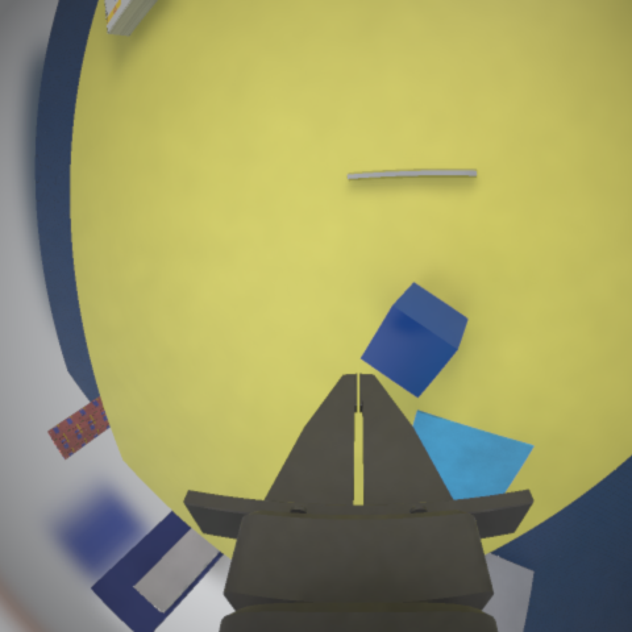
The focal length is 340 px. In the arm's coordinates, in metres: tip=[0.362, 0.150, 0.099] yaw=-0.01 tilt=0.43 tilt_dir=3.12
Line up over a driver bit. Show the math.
Driver bit: at (414, 174)
Where the gripper would land: (380, 349)
Offset right in the image ~ 0.006 m
Offset up in the image ~ 0.096 m
Image right, in the arm's axes = (cos(yaw), sin(yaw)) = (cos(-0.01), sin(-0.01)) = (1.000, -0.010)
Image up, in the arm's axes = (-sin(yaw), cos(yaw)) = (0.010, 1.000)
Move = offset right * image right + offset up * image up = 0.006 * (1.000, -0.010) + 0.096 * (0.010, 1.000) = (0.007, 0.096) m
New position = tip + move = (0.362, 0.150) + (0.007, 0.096) = (0.369, 0.246) m
Distance to move = sqrt(0.007**2 + 0.096**2) = 0.096 m
Lined up before moving (within 0.02 m)? 0.096 >= 0.02, so no
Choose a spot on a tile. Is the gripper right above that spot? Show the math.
Tile: at (470, 456)
Where the gripper would land: (380, 349)
Offset right in the image ~ 0.067 m
Offset up in the image ~ -0.108 m
Image right, in the arm's axes = (cos(yaw), sin(yaw)) = (cos(-0.01), sin(-0.01)) = (1.000, -0.010)
Image up, in the arm's axes = (-sin(yaw), cos(yaw)) = (0.010, 1.000)
Move = offset right * image right + offset up * image up = 0.067 * (1.000, -0.010) + (-0.108) * (0.010, 1.000) = (0.066, -0.109) m
New position = tip + move = (0.362, 0.150) + (0.066, -0.109) = (0.428, 0.041) m
Distance to move = sqrt(0.066**2 + (-0.109)**2) = 0.127 m
Lined up (within 0.02 m)? 0.127 >= 0.02, so no
